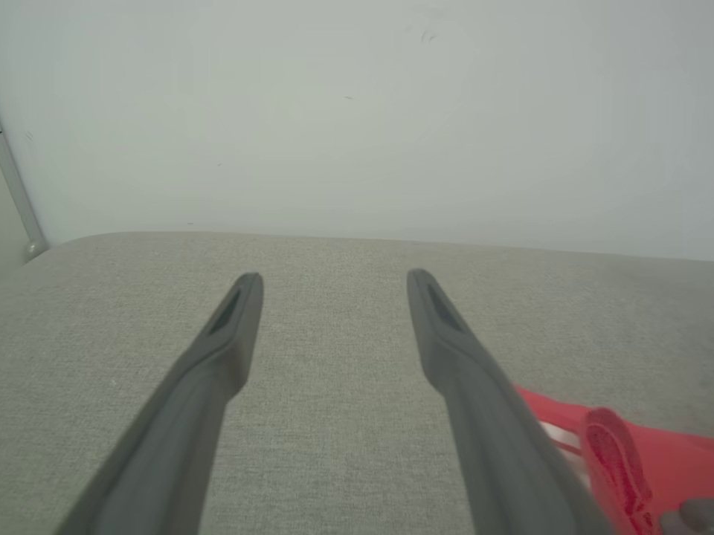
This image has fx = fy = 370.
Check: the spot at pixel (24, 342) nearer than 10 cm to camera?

No

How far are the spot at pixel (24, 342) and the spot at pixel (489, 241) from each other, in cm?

67.0 cm

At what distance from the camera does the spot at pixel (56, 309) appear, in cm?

33.0 cm

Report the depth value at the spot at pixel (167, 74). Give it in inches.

20.6 in

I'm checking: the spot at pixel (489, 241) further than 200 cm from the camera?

No

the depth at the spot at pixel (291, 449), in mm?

230 mm

